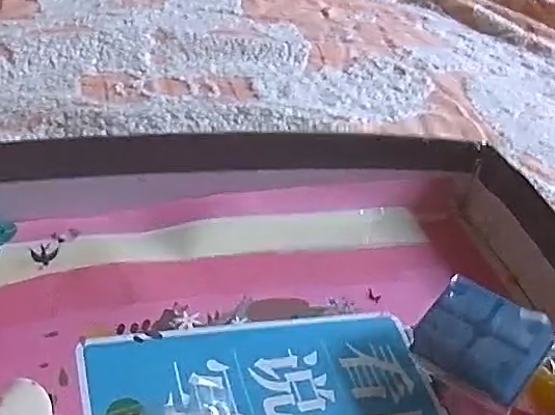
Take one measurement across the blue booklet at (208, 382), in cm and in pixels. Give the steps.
Physical size ≈ 12.2 cm
Endpoints: (80, 381), (429, 385)
Apparent size = √((429 − 80)² + (385 − 381)²) = 349 px
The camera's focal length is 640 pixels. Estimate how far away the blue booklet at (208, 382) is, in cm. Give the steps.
Depth = focal length × physical size / apparent size = 640 × 12.2 / 349 = 22.4 cm
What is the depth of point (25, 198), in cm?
24.7
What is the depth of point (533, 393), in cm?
21.4
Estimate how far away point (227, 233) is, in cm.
26.5
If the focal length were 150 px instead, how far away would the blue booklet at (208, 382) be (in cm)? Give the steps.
Depth = focal length × physical size / apparent size = 150 × 12.2 / 349 = 5.2 cm
